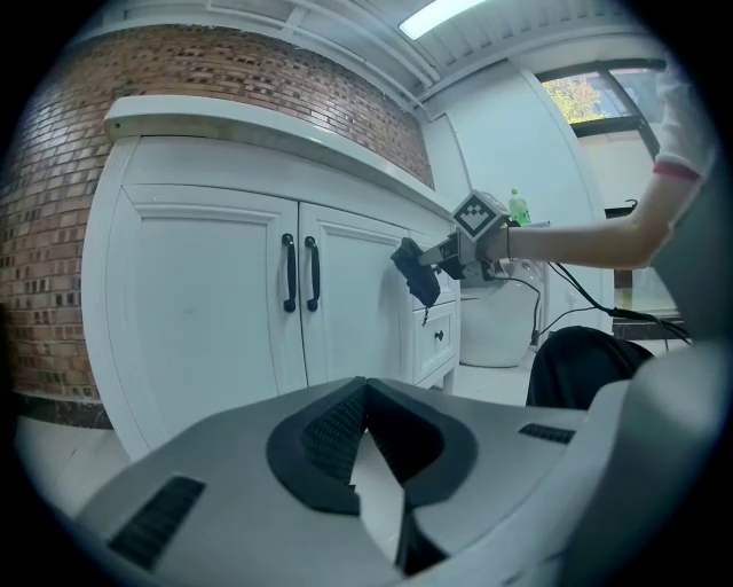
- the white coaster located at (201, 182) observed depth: white coaster not visible
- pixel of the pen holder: no pen holder in this image
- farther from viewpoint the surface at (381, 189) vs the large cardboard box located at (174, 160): not in this picture
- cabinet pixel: (205, 297)
